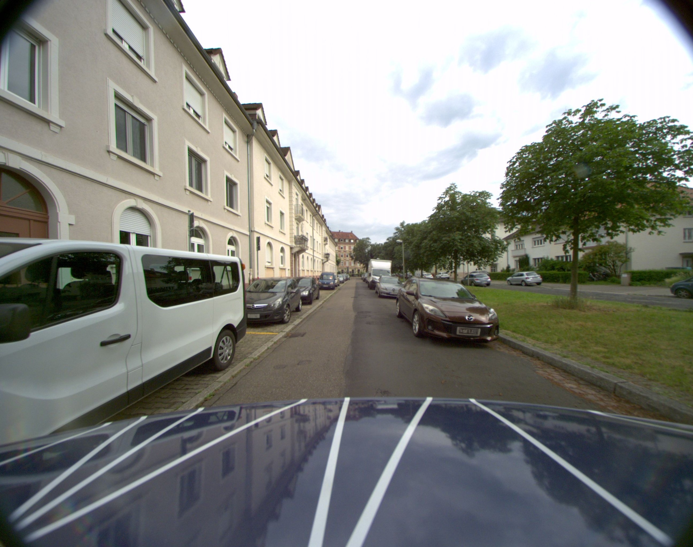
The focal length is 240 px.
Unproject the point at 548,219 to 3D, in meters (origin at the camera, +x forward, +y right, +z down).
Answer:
(7.70, 6.36, -1.79)

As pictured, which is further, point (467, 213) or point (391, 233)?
point (391, 233)

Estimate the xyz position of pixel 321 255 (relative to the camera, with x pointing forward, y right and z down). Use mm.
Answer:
(41700, -4524, -3524)

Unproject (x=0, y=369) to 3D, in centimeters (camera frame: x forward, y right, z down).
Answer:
(150, -214, 58)

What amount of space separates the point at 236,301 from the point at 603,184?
9144 mm

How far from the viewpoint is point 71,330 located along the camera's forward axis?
2.03 m

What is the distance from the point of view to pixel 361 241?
79685 millimetres

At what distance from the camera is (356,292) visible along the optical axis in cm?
1637

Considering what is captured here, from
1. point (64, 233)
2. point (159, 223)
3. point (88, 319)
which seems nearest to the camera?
point (88, 319)

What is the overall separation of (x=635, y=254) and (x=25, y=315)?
36.4 meters

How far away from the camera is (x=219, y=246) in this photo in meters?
11.4

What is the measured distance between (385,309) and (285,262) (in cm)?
1387

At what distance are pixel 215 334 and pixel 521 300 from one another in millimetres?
11016

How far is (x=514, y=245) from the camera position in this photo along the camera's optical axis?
40154mm

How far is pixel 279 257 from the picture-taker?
62.9 ft

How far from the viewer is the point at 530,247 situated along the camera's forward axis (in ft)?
119

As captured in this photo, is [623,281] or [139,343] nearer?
[139,343]

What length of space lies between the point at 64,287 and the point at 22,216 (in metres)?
5.02

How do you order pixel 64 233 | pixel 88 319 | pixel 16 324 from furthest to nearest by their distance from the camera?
pixel 64 233
pixel 88 319
pixel 16 324

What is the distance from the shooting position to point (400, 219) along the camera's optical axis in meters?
38.1

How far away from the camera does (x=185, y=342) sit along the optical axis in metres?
3.18

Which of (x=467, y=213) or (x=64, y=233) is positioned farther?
(x=467, y=213)

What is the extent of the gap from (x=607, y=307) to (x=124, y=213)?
48.3 feet
